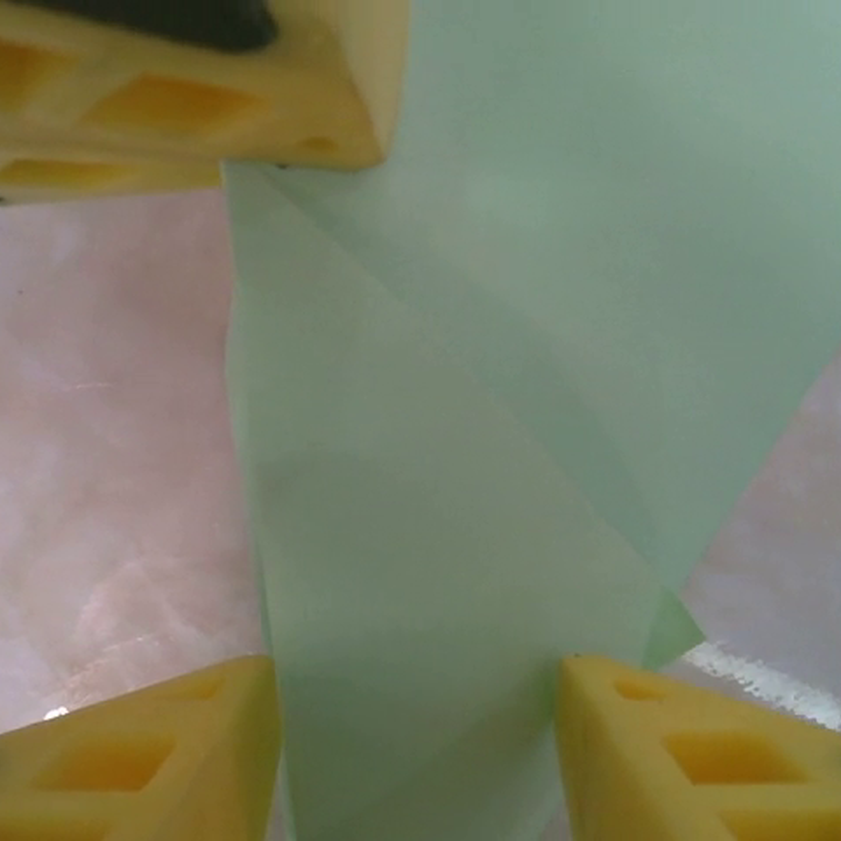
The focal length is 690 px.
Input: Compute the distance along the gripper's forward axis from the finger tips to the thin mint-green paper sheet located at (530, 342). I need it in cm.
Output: 4.2 cm
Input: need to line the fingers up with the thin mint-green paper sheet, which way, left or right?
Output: Right
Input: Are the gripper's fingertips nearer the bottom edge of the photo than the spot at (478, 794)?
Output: No
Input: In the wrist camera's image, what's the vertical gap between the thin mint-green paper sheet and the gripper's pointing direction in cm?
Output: Up 3.5 cm
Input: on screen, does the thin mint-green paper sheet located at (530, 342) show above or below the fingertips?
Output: Above
